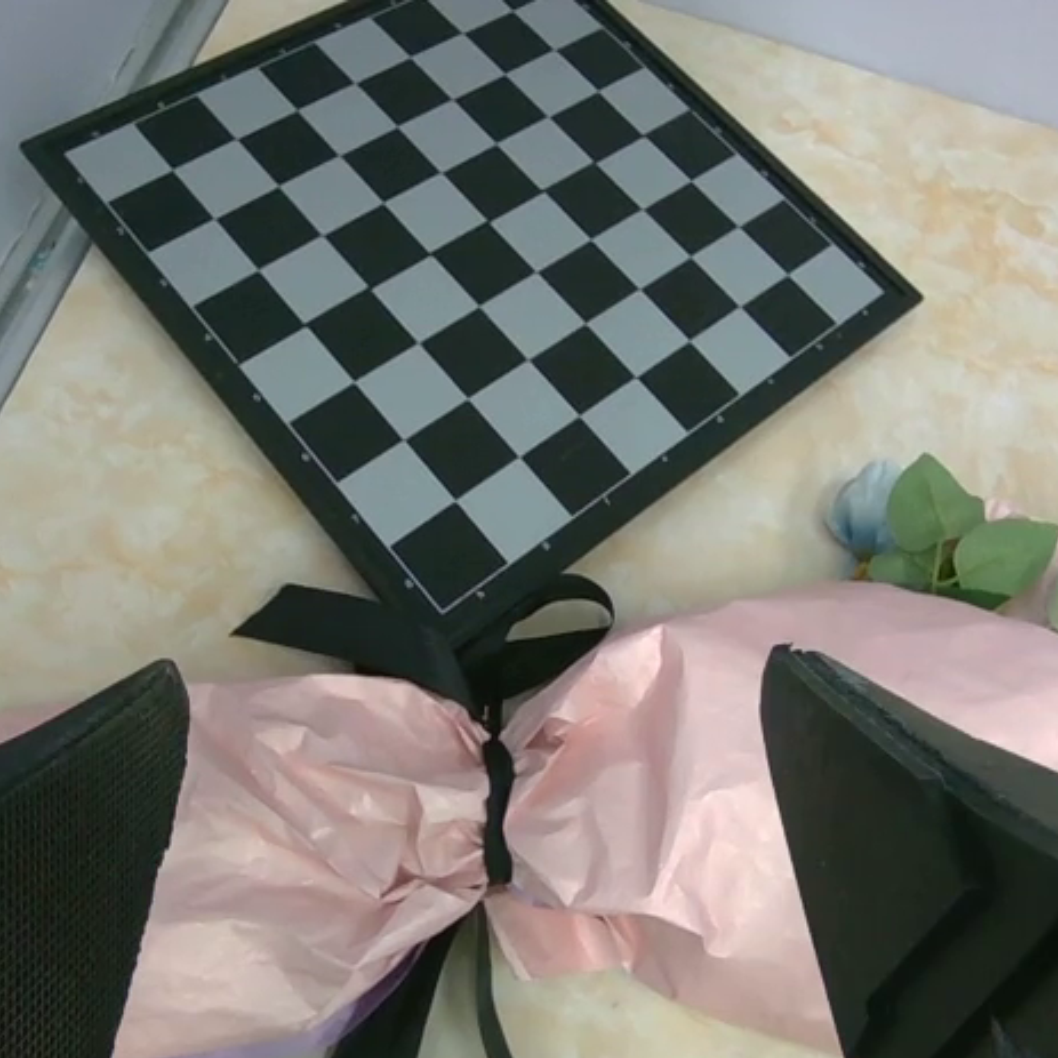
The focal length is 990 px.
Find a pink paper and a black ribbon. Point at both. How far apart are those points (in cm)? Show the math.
Pink paper: at (325, 858), depth ≈ 31.1 cm
Black ribbon: at (325, 622), depth ≈ 38.4 cm
Difference across the image ≈ 7.0 cm
Depth difference = 38.4 - 31.1 = 7.3 cm
Distance = sqrt(difference across the image^2 + depth difference^2) = sqrt(7.0^2 + 7.3^2) = 10.1 cm
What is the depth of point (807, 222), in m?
0.508
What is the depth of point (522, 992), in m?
0.365
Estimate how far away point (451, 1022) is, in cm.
35.7
